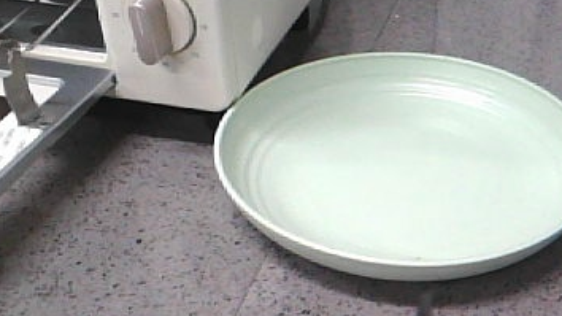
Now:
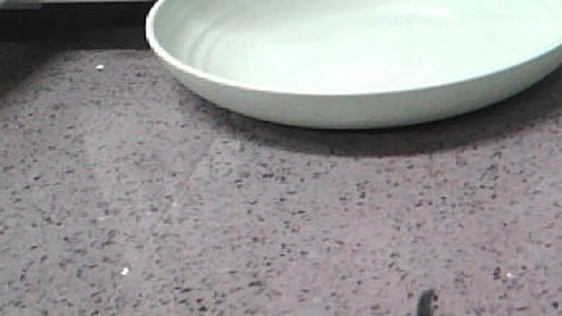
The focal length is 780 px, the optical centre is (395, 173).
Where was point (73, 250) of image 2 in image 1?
out of view
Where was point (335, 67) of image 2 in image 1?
[367, 197]
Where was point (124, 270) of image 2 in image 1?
out of view
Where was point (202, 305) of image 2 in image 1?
out of view
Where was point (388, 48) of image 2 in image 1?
[413, 180]
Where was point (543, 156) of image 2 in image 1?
out of view
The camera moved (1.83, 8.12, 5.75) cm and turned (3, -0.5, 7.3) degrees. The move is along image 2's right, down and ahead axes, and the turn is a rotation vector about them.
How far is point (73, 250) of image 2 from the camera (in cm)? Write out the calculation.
Match in image 1: out of view, so can't triangulate
Estimated depth ≈ 24.9 cm
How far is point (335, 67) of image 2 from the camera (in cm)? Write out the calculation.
Match in image 1: (367, 197)
Lens distortion: small
Without the rotation = (367, 197) rotated by (-3, 0.5, -7.3) degrees = (380, 241)
Parallax in y = 241 - 67 = 174 px
Pixels from centre = 241 - 173 = 68 px
Depth = (focal length * move down - pixels from centre * move ahead) / parallax = (780 * 8.12 - 68 * 5.75) / 174 = (6333.6 - 391) / 174 = 5942.6 / 174 = 34.2 cm
